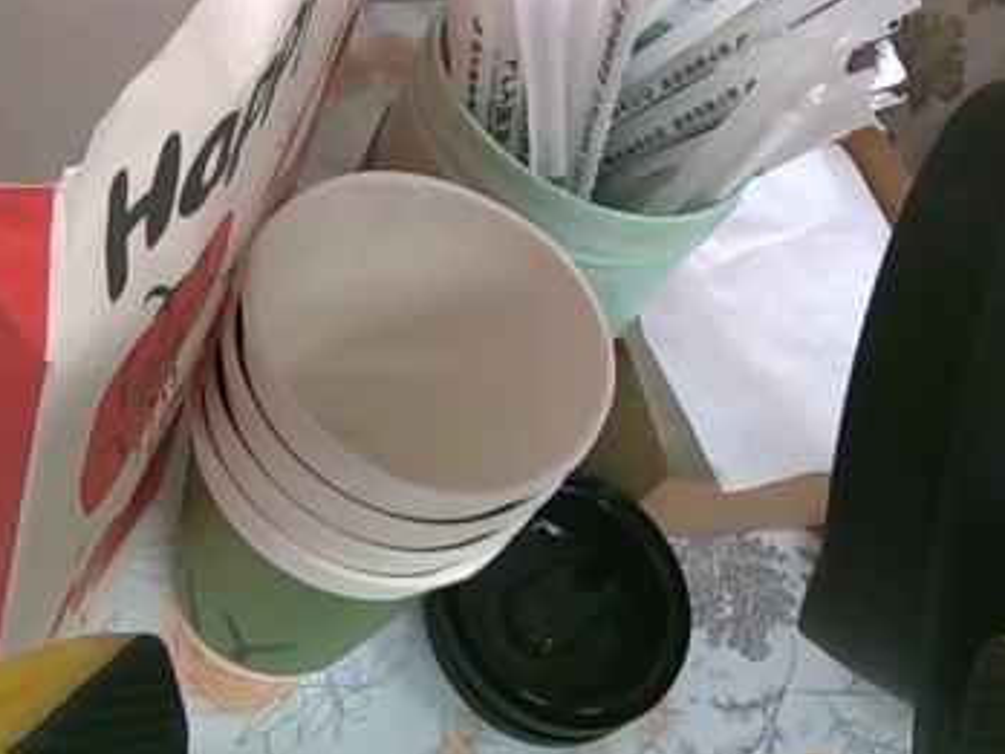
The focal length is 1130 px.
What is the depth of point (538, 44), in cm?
27.3
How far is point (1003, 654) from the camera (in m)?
0.093
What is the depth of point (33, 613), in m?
0.182
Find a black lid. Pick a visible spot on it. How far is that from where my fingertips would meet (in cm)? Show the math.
Where the fingertips would meet: at (606, 682), depth ≈ 9.4 cm
Black lid: at (564, 642), depth ≈ 37.5 cm
Forward = object depth - fingertip depth = 37.5 - 9.4 = 28.1 cm
Right of the fingertips ≈ -0.8 cm
Down from the fingertips ≈ 9.0 cm
Straight-line distance = √(forward² + right² + down²) = √(28.1² + (-0.8)² + 9.0²) = 29.5 cm
